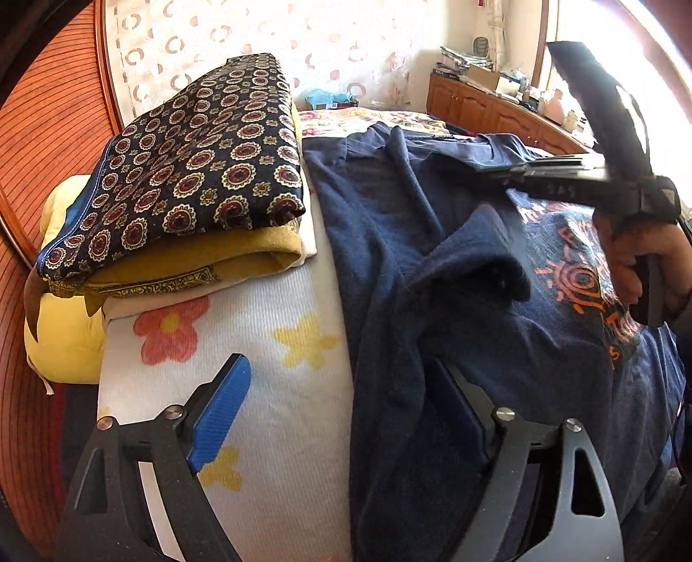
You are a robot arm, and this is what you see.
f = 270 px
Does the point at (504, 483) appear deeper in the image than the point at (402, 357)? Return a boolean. false
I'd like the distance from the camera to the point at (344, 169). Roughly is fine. roughly 8 in
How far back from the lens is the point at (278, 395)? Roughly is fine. roughly 4 in
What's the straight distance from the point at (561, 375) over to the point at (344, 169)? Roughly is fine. roughly 9 in
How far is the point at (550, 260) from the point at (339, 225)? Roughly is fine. roughly 6 in
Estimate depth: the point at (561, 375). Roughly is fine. roughly 4 in
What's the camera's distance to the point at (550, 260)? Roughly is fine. roughly 6 in
